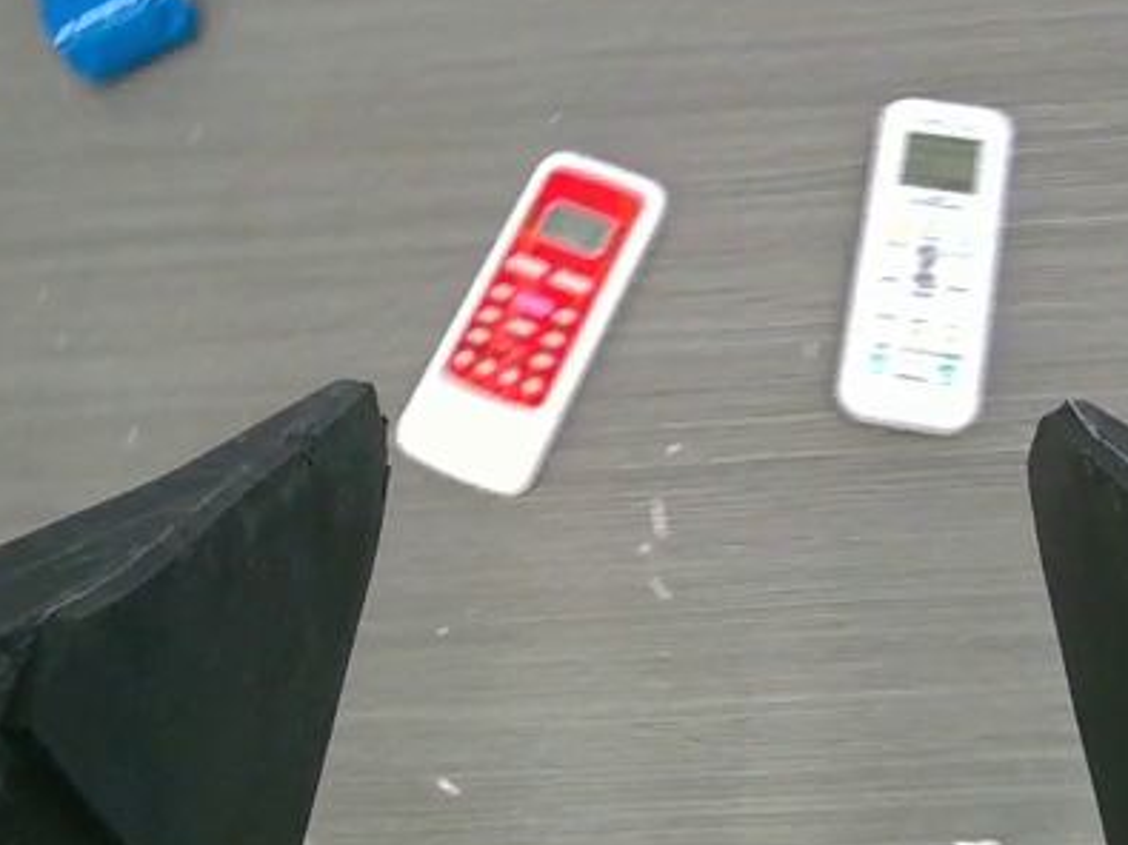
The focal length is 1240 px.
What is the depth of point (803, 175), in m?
0.501
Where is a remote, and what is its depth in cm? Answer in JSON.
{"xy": [498, 383], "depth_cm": 46.1}
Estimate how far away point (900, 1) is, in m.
0.533
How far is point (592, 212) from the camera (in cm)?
49.0
